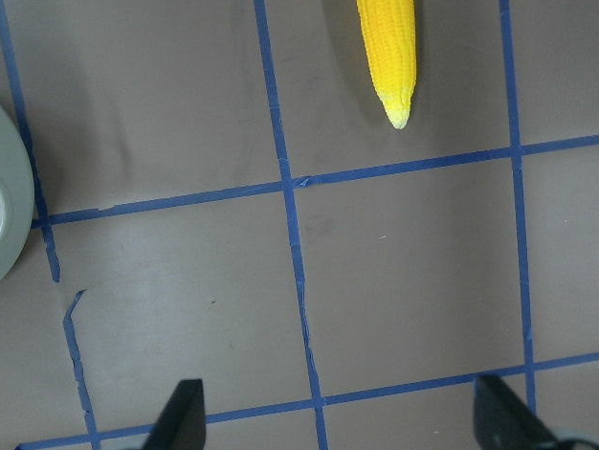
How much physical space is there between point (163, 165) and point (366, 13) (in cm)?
24.0

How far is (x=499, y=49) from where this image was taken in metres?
0.441

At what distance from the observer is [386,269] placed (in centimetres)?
47.1

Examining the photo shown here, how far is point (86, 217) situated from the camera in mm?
449

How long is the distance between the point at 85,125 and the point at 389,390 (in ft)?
1.383

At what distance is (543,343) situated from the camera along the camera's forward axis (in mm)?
493

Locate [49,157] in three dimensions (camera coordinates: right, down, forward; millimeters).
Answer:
(-246, -66, 438)

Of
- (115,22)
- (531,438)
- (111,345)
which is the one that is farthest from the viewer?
(111,345)

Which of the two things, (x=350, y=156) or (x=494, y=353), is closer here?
(x=350, y=156)

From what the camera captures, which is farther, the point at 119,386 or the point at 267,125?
the point at 119,386

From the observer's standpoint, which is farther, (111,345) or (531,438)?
(111,345)

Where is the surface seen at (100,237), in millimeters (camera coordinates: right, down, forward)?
(-202, 13, 453)

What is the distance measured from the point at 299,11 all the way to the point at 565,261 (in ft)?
1.254

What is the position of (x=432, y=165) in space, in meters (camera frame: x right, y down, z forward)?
(0.136, -0.062, 0.456)

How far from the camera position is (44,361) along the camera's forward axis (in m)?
0.470

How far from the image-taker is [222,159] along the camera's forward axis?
0.446 metres

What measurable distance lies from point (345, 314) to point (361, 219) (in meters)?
0.104

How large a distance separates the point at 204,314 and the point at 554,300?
382 mm

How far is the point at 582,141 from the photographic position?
1.507 feet

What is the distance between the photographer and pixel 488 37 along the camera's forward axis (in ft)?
1.441

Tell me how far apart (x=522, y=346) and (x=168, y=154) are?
434mm

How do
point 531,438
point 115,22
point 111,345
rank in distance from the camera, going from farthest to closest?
point 111,345 > point 115,22 > point 531,438

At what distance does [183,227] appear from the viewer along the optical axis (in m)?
0.455
